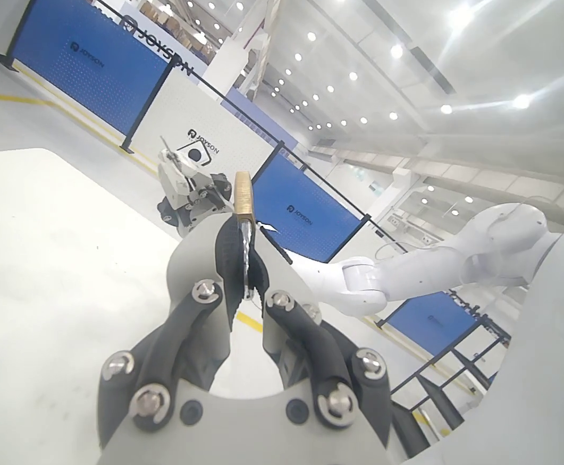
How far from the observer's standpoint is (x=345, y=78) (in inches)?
227.77

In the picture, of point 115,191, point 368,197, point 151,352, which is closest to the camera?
point 151,352

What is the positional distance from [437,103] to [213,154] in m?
4.550

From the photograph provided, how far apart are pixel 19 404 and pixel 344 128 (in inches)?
300.78

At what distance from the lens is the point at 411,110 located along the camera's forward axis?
5511mm

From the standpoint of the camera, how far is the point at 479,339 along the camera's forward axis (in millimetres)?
4032

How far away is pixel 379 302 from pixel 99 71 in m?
3.322

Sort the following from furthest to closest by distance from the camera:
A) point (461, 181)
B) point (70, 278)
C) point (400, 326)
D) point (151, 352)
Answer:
point (461, 181) → point (400, 326) → point (70, 278) → point (151, 352)

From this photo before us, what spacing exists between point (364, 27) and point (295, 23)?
5.085ft

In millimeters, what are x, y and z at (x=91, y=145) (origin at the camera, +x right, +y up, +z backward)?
(-1864, 861, -2265)

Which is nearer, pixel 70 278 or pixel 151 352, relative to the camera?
pixel 151 352

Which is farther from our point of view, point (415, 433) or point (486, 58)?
point (486, 58)

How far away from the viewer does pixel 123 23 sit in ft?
7.627

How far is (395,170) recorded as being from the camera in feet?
19.962

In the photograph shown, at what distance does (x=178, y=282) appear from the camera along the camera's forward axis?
9.5 centimetres

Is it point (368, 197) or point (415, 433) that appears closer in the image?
point (415, 433)

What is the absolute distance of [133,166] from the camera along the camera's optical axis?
260.0 centimetres

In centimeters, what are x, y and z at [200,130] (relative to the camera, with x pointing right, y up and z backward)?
(-89.7, 113.3, -274.2)

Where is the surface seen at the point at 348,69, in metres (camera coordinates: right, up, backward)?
(1.407, 3.445, -5.524)

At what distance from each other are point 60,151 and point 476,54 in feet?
17.614

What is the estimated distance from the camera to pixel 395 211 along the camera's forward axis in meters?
6.096

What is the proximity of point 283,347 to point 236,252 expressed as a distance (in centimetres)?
4.7

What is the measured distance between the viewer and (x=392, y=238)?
3.557 metres
